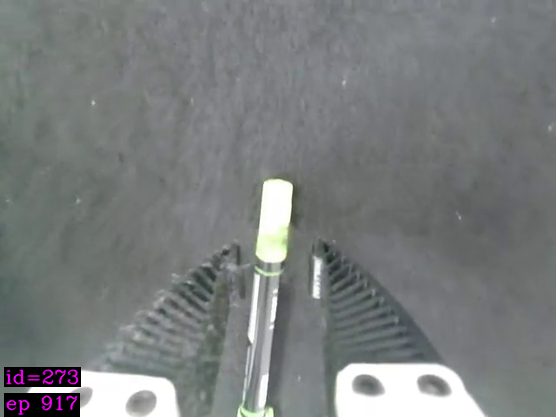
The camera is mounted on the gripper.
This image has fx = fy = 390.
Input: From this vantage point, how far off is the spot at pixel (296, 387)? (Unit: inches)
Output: 6.8
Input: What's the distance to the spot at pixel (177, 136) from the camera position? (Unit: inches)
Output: 5.2
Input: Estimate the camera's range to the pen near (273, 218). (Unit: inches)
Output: 5.0
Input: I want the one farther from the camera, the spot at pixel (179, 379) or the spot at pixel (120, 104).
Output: spot at pixel (120, 104)
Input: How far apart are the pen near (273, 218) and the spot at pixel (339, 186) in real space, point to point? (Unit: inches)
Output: 1.1
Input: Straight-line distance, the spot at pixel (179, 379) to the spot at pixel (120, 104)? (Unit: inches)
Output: 3.5
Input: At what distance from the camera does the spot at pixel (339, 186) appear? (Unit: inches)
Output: 5.4
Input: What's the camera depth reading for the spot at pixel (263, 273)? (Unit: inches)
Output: 5.1
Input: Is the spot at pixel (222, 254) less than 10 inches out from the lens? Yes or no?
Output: Yes.
